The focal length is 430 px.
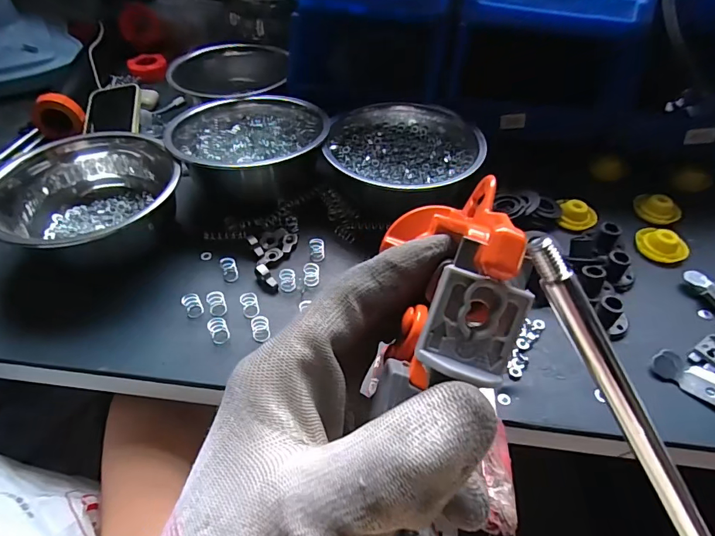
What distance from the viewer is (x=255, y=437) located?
0.124 meters

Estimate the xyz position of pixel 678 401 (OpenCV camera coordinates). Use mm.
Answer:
(267, 112, 368)

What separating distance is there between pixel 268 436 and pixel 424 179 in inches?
17.85

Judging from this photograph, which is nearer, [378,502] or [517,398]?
[378,502]

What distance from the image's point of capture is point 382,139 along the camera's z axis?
0.556 metres

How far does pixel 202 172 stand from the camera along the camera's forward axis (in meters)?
0.468

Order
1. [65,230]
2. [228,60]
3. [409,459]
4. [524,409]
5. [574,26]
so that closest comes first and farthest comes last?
[409,459]
[524,409]
[65,230]
[574,26]
[228,60]

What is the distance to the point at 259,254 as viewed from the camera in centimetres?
45.0

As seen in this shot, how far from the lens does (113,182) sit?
46.2 centimetres

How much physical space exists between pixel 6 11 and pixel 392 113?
0.780m

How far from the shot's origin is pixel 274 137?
539 millimetres

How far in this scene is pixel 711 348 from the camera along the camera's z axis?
1.290ft

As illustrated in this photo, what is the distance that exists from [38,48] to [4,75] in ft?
0.258

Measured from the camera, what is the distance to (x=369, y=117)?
0.493 metres

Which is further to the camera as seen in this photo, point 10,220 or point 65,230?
point 65,230

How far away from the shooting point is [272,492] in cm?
11.2

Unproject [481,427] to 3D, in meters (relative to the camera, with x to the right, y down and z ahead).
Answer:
(0.028, 0.037, 0.100)

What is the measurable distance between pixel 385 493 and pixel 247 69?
0.669 metres

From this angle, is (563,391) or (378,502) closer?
(378,502)

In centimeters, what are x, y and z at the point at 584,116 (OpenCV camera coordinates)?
(28.8, -19.3, 55.4)

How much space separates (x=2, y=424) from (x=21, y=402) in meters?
0.045

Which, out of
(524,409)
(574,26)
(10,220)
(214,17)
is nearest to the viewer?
(524,409)

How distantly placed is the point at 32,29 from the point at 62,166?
536mm
